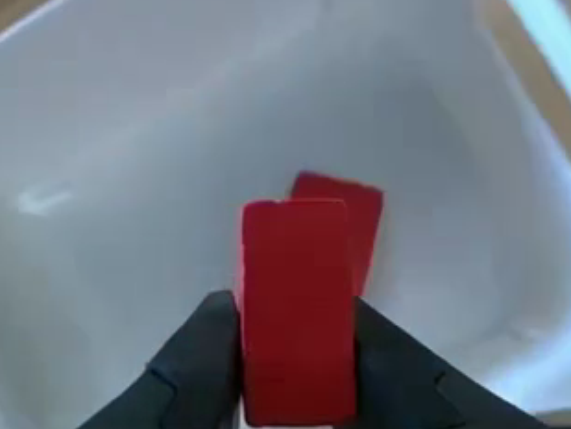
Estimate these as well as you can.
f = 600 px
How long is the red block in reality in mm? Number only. 30
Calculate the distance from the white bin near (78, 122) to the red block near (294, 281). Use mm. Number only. 143
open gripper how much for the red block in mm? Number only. 15
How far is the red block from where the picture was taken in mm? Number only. 83
